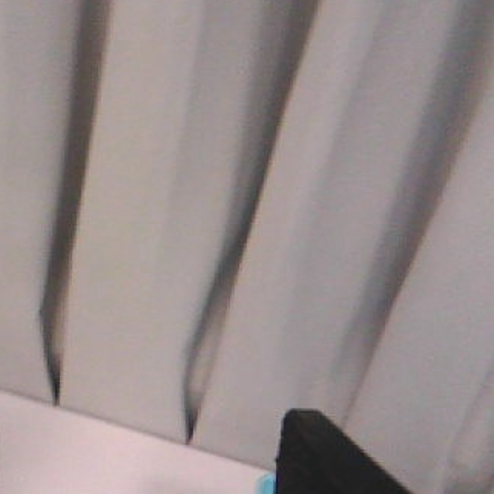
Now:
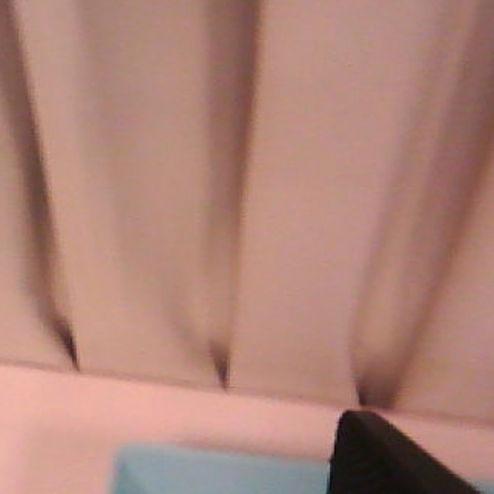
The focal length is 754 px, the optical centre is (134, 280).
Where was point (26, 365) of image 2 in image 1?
[144, 435]
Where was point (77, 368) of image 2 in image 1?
[188, 442]
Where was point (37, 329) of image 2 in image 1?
[172, 397]
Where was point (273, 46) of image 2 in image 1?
[460, 179]
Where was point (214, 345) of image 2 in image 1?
hidden
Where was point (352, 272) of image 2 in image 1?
[471, 377]
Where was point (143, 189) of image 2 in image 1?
[318, 278]
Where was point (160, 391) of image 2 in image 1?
[260, 480]
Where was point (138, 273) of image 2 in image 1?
[287, 353]
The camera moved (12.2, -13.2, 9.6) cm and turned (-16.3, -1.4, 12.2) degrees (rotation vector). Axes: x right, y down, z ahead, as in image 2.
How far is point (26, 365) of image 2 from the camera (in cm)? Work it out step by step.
Match in image 1: (144, 435)
Lens distortion: small
With the camera's turn undone = (144, 435) rotated by (16.3, 1.4, -12.2) degrees = (171, 212)
Shift in y = 212 − 365 = -153 px
Pixels from centre = 212 − 280 = -68 px
Depth = (focal length × move down − pixels from centre × move ahead) / shift = (754 × (-13.2) − (-68) × 9.6) / (-153) = (-9952.8 − (-652.8)) / (-153) = -9300 / (-153) = 60.8 cm
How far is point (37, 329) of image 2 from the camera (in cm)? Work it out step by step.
Match in image 1: (172, 397)
Lens distortion: small
With the camera's turn undone = (172, 397) rotated by (16.3, 1.4, -12.2) degrees = (191, 170)
Shift in y = 170 − 329 = -159 px
Pixels from centre = 170 − 280 = -110 px
Depth = (focal length × move down − pixels from centre × move ahead) / shift = (754 × (-13.2) − (-110) × 9.6) / (-159) = (-9952.8 − (-1056)) / (-159) = -8896.8 / (-159) = 56.0 cm
